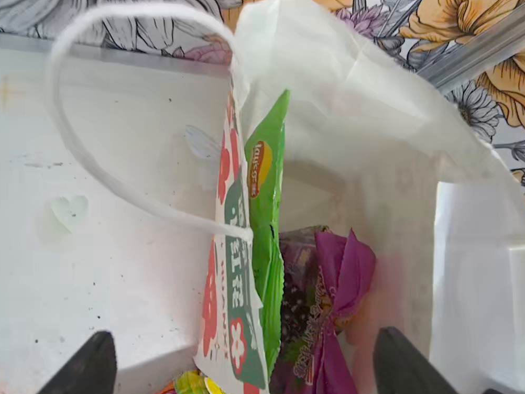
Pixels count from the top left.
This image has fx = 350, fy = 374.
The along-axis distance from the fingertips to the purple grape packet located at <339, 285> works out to 12.5 centimeters.
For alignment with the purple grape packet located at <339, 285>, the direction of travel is right.
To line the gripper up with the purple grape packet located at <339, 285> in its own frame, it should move 6.8 centimeters right and 10.8 centimeters down.
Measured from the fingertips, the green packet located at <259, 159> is 10.5 centimeters away.
